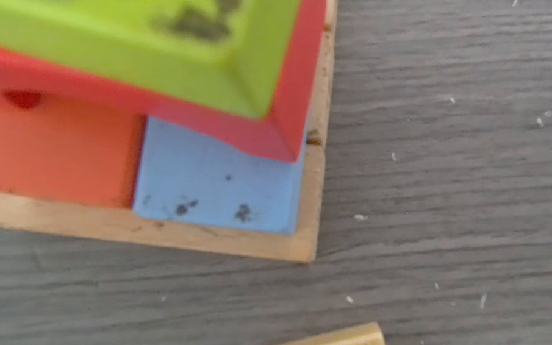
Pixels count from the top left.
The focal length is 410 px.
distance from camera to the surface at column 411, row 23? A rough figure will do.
Approx. 4 in.
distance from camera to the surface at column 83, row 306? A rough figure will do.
Approx. 4 in.
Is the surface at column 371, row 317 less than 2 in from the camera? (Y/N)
N.
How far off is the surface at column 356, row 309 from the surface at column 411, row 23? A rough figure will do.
Approx. 3 in.
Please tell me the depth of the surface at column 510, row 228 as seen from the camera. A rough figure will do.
Approx. 4 in.
